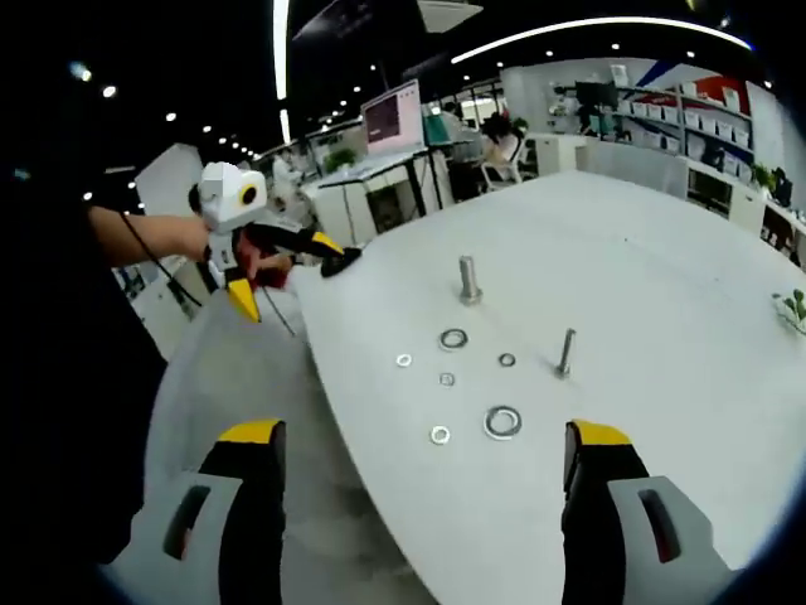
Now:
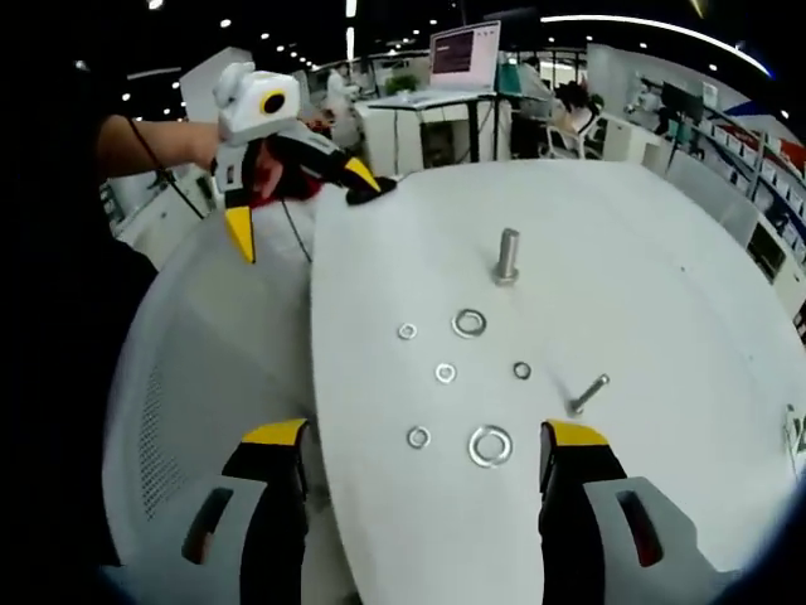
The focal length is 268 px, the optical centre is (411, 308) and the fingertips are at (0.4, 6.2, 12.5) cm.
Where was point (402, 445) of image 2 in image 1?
[427, 444]
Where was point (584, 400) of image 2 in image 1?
[565, 360]
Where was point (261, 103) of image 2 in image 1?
[240, 196]
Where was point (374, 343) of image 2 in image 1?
[378, 377]
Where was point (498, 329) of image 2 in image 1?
[478, 337]
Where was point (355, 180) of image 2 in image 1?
[325, 250]
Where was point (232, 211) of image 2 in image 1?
[234, 283]
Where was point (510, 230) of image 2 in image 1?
[464, 256]
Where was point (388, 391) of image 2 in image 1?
[400, 407]
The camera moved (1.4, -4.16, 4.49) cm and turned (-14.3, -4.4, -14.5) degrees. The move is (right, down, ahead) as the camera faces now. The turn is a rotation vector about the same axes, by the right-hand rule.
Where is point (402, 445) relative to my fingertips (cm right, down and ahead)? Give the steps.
In image 1: (427, 444)
Lens distortion: small
Corrected for the turn = (427, 444) rotated by (14.3, 4.4, 14.5) degrees = (422, 371)
Disparity in y = 371 − 445 = -74 px
Pixels from centre = 371 − 308 = 63 px
Depth = (focal length × move down − pixels from centre × move ahead) ÷ disparity = (268 × (-4.16) − 63 × 4.49) ÷ (-74) = (-1114.88 − 282.87) ÷ (-74) = -1397.75 ÷ (-74) = 18.9 cm
Right of the camera ≈ -0.7 cm
Down from the camera ≈ 10.6 cm
Offset = (right, down, depth) − fingertips = (-0.7, 10.6, 18.9) − (0.4, 6.2, 12.5) = (-1.1, 4.4, 6.4) cm
Is that point where the fingertips would close? no
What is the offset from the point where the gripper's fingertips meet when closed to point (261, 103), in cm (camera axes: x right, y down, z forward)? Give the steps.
In image 1: (240, 196)
Lens distortion: too large to triangulate
Estimated depth ≈ 14.5 cm
Right of the camera ≈ -12.4 cm
Down from the camera ≈ -16.9 cm
Offset = (right, down, depth) − fingertips = (-12.4, -16.9, 14.5) − (0.4, 6.2, 12.5) = (-12.8, -23.1, 2.0) cm
Is that point where the fingertips would close? no
